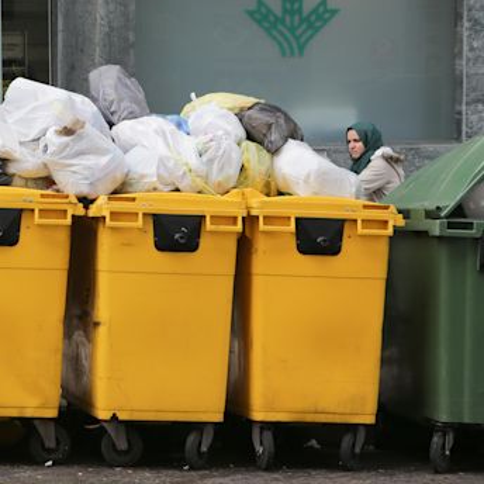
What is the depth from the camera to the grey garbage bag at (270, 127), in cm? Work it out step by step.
Opposite edges: (254, 103), (277, 151)
Physical size across the line of sight ≈ 26.9 cm
Size in pixels = √((277 − 254)² + (151 − 103)²) = 53 px
Focal length ≈ 2570 px
Depth = focal length × physical size ÷ size in pixels = 2570 × 26.9 ÷ 53 = 1304.4 cm
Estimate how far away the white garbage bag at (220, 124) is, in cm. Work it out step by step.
Opposite edges: (187, 123), (246, 133)
Physical size across the line of sight ≈ 29.7 cm
Size in pixels = √((246 − 187)² + (133 − 123)²) = 60 px
Depth = focal length × physical size ÷ size in pixels = 2570 × 29.7 ÷ 60 = 1272.2 cm
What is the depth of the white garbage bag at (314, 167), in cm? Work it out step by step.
Opposite edges: (273, 173), (357, 176)
Physical size across the line of sight ≈ 39.9 cm
Size in pixels = √((357 − 273)² + (176 − 173)²) = 84 px
Depth = focal length × physical size ÷ size in pixels = 2570 × 39.9 ÷ 84 = 1220.8 cm
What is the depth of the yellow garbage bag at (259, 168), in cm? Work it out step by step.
Opposite edges: (243, 141), (275, 195)
Physical size across the line of sight ≈ 30.3 cm
Size in pixels = √((275 − 243)² + (195 − 141)²) = 63 px
Depth = focal length × physical size ÷ size in pixels = 2570 × 30.3 ÷ 63 = 1236.0 cm
